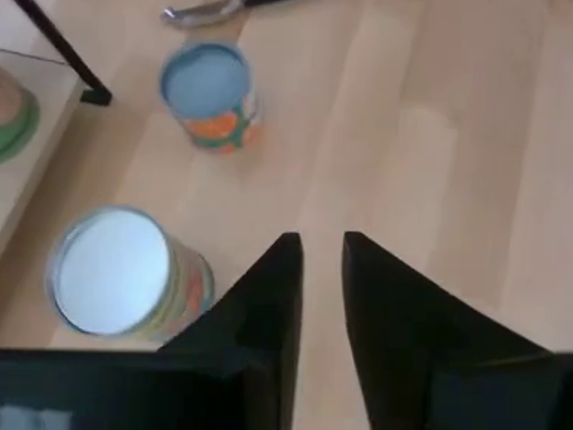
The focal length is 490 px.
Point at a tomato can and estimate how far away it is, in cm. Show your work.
Pixel: (111, 272)
Opposite edges: (91, 334), (165, 232)
Size in pixels = √((165 − 91)² + (334 − 232)²) = 126 px
Real size ≈ 6.1 cm
Distance from the camera = focal length × real size ÷ size in pixels = 490 × 6.1 ÷ 126 = 23.7 cm
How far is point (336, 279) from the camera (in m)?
0.326
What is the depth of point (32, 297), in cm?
34.8
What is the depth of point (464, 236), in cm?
32.5
